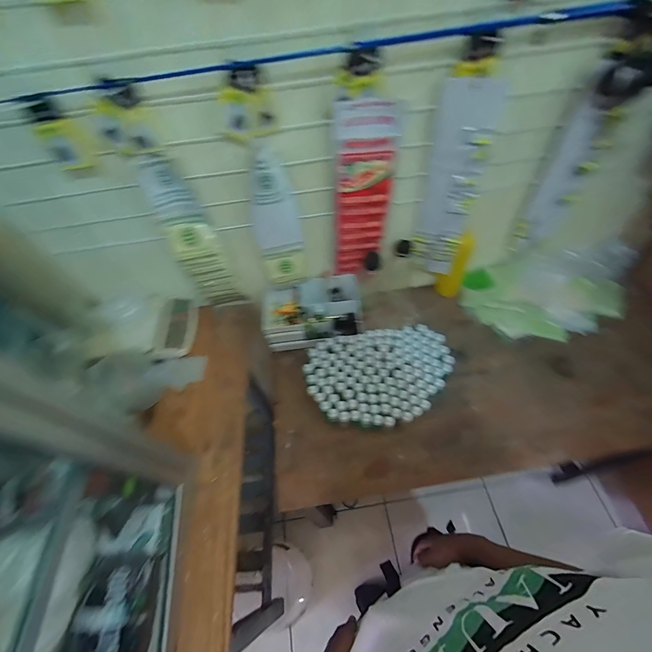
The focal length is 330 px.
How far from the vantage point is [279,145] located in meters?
0.550

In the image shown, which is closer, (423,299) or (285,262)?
(285,262)

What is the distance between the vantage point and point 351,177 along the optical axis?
59.8cm

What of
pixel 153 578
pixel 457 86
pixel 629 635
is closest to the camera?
pixel 629 635

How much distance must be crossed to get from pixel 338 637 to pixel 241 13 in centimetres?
94.9

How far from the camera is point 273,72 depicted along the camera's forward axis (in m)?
0.460

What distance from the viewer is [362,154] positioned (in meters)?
0.570

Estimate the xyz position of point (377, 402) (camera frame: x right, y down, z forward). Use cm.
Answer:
(10.8, 16.2, 69.7)

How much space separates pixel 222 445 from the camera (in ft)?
2.087

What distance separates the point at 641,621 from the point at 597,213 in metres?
0.814

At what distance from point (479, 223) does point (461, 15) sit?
0.423 meters

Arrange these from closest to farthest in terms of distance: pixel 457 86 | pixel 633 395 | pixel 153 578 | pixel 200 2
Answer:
pixel 200 2 → pixel 153 578 → pixel 457 86 → pixel 633 395

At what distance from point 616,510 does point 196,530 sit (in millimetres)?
1398

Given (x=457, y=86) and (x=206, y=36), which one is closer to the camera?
(x=206, y=36)

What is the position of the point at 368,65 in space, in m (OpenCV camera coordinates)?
(0.061, -0.371, 0.470)

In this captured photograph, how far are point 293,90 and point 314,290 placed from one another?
423 mm

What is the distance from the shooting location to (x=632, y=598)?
0.680ft

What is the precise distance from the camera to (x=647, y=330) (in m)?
0.770

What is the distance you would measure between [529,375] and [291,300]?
581 millimetres

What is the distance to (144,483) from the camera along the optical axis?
0.470 meters

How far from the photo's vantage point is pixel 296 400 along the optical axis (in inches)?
30.09

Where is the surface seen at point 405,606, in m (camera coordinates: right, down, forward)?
(0.085, 0.297, 0.350)
